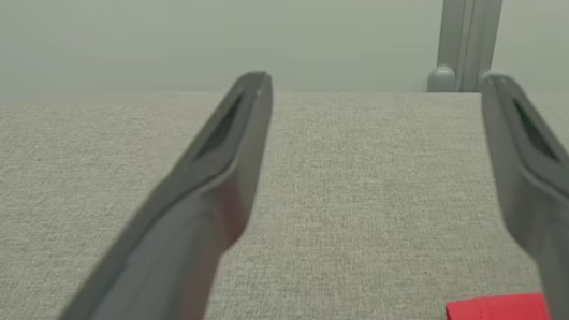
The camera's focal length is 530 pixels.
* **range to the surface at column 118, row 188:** 33.1 centimeters
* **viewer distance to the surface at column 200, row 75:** 75.3 centimeters
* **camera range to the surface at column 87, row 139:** 38.1 centimeters
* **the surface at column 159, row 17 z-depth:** 70.5 centimeters
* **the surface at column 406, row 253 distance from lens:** 26.8 centimeters
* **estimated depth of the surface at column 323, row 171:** 32.8 centimeters
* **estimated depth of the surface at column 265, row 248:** 28.0 centimeters
